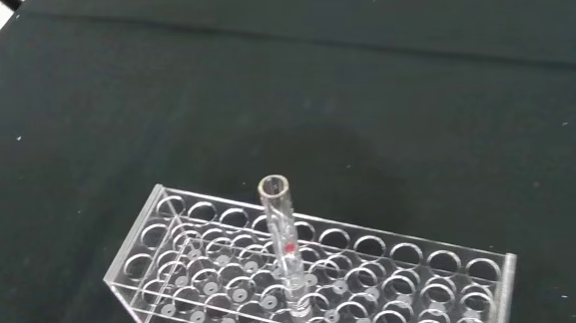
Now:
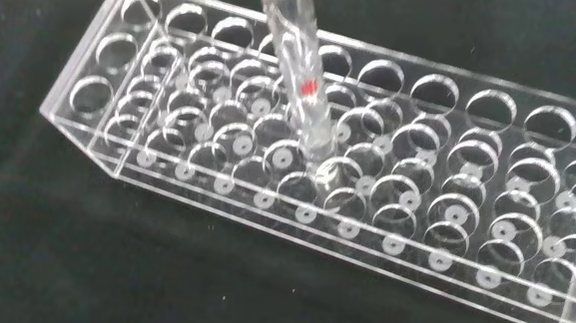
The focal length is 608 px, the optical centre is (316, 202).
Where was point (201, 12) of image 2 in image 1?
[211, 205]
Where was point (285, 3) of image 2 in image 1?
[274, 200]
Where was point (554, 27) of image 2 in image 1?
[449, 198]
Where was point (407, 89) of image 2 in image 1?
[352, 245]
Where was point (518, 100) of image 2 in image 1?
[422, 247]
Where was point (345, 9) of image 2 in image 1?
[306, 195]
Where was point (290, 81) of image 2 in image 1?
[277, 245]
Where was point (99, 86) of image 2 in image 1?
[142, 259]
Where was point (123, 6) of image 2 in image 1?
[157, 205]
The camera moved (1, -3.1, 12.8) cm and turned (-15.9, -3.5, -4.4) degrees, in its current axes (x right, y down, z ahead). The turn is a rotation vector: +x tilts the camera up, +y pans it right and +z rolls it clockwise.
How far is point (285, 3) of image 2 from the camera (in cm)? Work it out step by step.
Same point in image 1: (274, 200)
Lens distortion: small
Without the rotation = (274, 200) rotated by (15.9, 3.5, 4.4) degrees = (317, 25)
Shift in x = 317 − 285 = 32 px
Pixels from centre = 317 − 316 = 1 px
Depth = (focal length × move right − pixels from centre × move ahead) / shift = (608 × 1 − 1 × 12.8) / 32 = (608 − 12.8) / 32 = 595.2 / 32 = 18.6 cm
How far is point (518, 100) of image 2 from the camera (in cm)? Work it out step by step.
Same point in image 1: (422, 247)
Lens distortion: small
Without the rotation = (422, 247) rotated by (15.9, 3.5, 4.4) degrees = (466, 86)
Shift in x = 466 − 518 = -52 px
Pixels from centre = 466 − 316 = 150 px
Depth = (focal length × move right − pixels from centre × move ahead) / shift = (608 × 1 − 150 × 12.8) / (-52) = (608 − 1920) / (-52) = -1312 / (-52) = 25.2 cm
